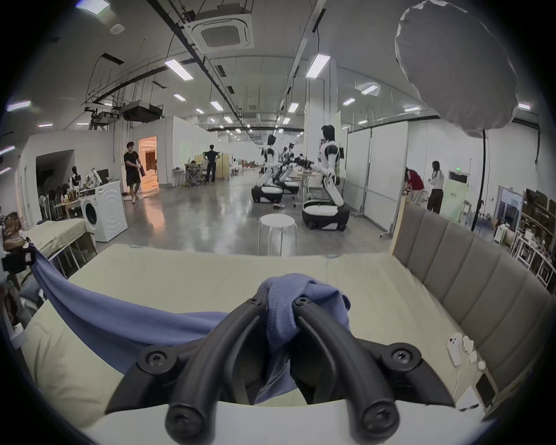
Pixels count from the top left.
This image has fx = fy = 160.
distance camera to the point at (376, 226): 8.6 ft
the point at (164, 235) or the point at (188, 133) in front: the point at (164, 235)
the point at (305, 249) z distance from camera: 6.2 ft
